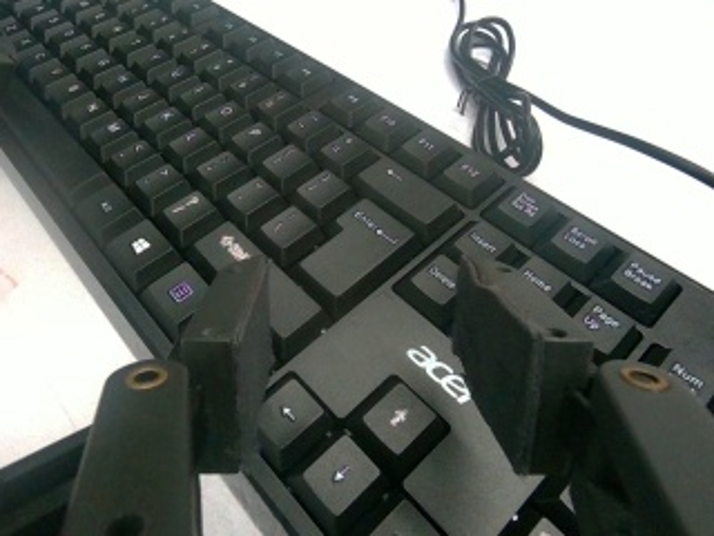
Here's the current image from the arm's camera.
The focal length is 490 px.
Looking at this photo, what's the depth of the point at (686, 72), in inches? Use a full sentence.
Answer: The camera is separated from the point at (686, 72) by 9.9 inches.
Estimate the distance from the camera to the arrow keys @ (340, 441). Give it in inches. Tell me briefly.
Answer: The arrow keys @ (340, 441) are at a depth of 4.5 inches.
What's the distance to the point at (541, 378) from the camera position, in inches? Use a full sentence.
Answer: Relative to the camera, the point at (541, 378) sits at a depth of 2.8 inches.
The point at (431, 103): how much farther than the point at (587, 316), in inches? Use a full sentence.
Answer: The difference in camera distance, the point at (431, 103) minus the point at (587, 316), is 3.8 inches.
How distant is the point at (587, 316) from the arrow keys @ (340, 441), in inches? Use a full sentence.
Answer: The Euclidean distance from the arrow keys @ (340, 441) to the point at (587, 316) measures 2.9 inches.
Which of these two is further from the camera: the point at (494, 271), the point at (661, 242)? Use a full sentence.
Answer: Of the two, the point at (494, 271) and the point at (661, 242), the farther is the point at (661, 242).
